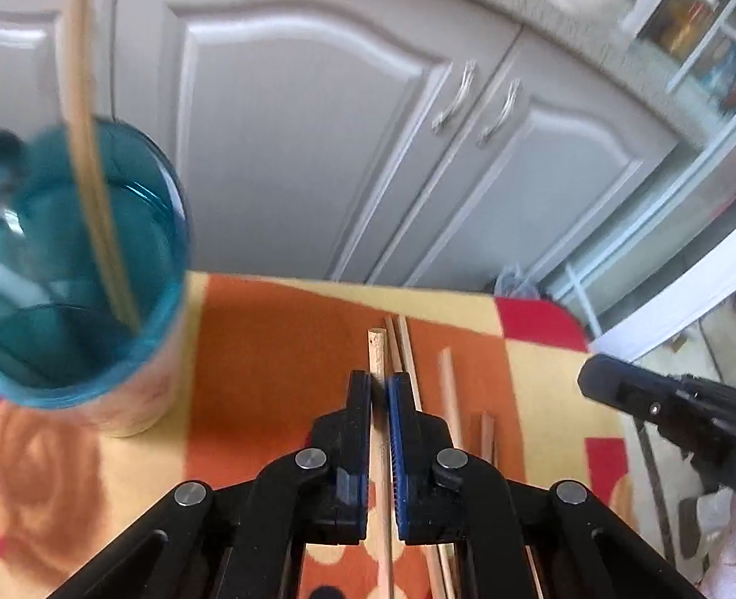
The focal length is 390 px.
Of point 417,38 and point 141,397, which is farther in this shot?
point 417,38

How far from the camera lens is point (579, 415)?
0.330 m

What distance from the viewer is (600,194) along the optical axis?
24.69 inches

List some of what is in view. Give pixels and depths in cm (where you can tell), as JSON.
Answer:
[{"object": "pale wooden chopstick", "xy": [382, 460]}, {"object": "blue-rimmed cup", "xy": [68, 322], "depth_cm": 15.7}]

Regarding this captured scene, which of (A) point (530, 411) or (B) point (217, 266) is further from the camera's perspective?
(B) point (217, 266)

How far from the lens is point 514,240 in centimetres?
72.2

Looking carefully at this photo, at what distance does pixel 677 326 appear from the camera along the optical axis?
0.569 metres

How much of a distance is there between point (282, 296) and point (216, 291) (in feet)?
0.166

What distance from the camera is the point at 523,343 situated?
1.154ft

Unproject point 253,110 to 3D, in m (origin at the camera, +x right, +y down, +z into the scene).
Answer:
(-0.134, -0.219, 0.400)

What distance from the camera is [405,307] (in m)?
0.325

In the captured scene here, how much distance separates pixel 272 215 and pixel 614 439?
1.768ft

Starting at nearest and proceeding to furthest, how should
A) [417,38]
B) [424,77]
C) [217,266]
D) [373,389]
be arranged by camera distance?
[373,389] < [417,38] < [424,77] < [217,266]

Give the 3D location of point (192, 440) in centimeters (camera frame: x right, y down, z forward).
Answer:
(-11.0, 8.8, 21.3)

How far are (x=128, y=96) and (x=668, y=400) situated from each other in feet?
1.727

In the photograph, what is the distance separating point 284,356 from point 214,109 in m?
0.310

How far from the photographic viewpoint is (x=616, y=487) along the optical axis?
296 millimetres

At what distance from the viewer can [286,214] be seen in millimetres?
567
